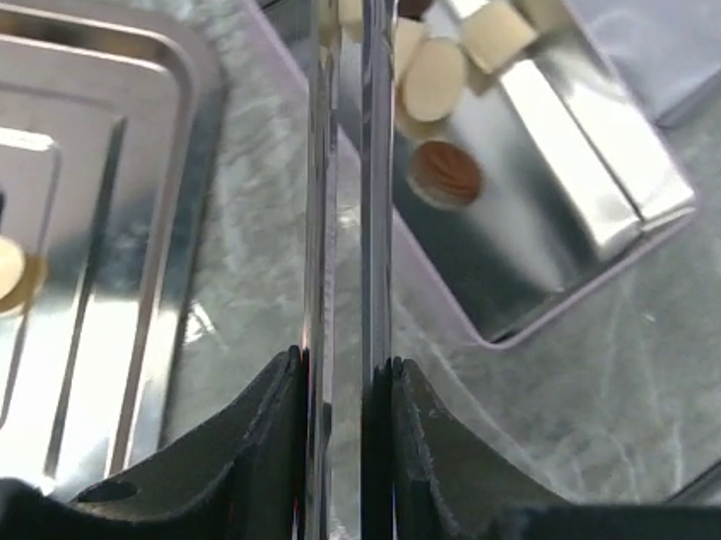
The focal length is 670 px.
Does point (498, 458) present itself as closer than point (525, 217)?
Yes

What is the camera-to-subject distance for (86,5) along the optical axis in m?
0.306

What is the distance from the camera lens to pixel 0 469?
27.9cm

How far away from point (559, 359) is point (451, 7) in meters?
0.176

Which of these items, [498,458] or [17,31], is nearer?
[498,458]

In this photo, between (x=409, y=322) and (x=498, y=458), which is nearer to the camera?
(x=498, y=458)

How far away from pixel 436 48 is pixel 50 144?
0.178m

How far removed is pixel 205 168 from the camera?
0.301m

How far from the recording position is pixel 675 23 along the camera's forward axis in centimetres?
34.2

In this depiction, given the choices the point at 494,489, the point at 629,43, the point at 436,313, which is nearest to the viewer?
the point at 494,489

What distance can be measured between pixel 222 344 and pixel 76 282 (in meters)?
0.069

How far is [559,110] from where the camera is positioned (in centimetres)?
32.3

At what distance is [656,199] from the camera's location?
0.300 m

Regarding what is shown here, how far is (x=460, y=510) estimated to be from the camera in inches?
2.71

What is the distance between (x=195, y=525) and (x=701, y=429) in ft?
1.010

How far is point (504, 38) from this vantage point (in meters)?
0.308

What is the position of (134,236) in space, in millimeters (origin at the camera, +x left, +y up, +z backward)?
(100, 15, -299)

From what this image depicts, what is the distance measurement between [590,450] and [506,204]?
0.395 ft

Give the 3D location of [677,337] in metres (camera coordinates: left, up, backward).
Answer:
(-0.152, -0.032, -0.315)

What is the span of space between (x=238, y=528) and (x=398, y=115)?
10.00 inches

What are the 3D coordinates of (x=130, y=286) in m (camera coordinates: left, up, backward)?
(0.101, -0.007, -0.295)

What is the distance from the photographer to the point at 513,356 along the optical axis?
1.005 ft

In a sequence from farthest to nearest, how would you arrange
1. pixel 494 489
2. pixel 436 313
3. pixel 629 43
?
pixel 629 43 → pixel 436 313 → pixel 494 489
